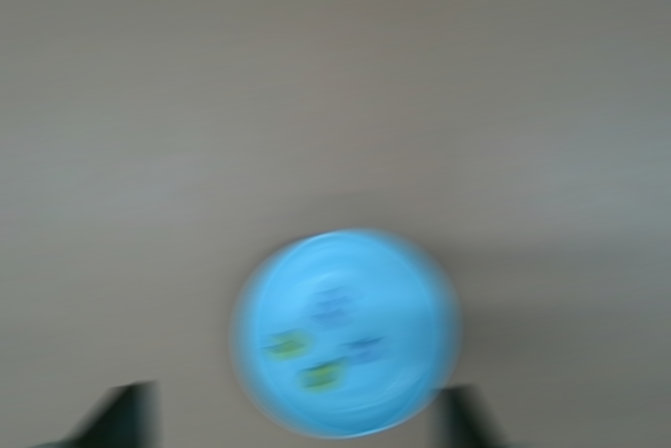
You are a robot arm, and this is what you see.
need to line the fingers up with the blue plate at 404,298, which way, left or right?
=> right
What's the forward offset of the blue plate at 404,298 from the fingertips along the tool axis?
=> 0.33 metres
